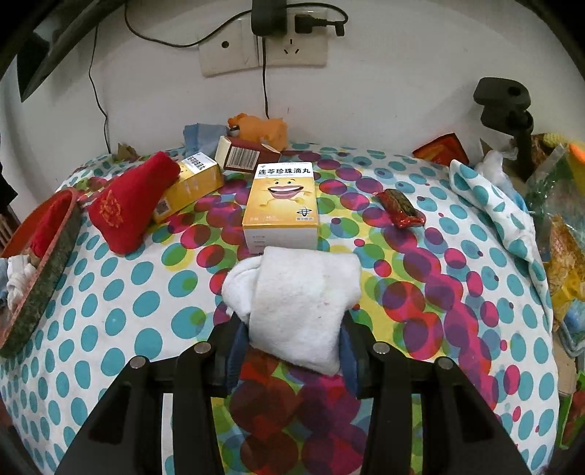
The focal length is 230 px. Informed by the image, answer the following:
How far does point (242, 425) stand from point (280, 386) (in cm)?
3.2

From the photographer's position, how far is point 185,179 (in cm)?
19.7

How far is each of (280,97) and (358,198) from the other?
178 millimetres

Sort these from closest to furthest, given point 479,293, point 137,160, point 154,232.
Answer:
point 479,293 < point 154,232 < point 137,160

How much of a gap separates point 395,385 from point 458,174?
25.0 centimetres

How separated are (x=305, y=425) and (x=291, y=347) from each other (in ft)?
0.156

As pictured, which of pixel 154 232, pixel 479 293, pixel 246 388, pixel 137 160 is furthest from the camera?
pixel 137 160

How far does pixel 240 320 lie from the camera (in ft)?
0.315

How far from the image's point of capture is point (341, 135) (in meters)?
0.282

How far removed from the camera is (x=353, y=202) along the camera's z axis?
0.205 meters

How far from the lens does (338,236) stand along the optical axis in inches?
6.99

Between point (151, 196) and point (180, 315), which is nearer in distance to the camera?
point (180, 315)

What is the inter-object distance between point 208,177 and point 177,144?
19.5 centimetres

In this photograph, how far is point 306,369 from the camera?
0.368 feet

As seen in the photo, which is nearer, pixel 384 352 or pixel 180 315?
pixel 384 352

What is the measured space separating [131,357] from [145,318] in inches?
1.26

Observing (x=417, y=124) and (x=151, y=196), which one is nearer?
(x=151, y=196)

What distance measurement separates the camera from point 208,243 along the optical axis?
0.180 meters

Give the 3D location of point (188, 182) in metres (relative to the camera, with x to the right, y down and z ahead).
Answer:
(-0.103, -0.065, 0.201)

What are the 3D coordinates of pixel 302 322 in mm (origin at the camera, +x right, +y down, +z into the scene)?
(5, 33, 95)

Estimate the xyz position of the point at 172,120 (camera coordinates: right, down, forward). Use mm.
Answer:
(-201, -213, 293)

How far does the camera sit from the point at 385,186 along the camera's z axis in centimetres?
22.2

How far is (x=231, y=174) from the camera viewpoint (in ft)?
0.821
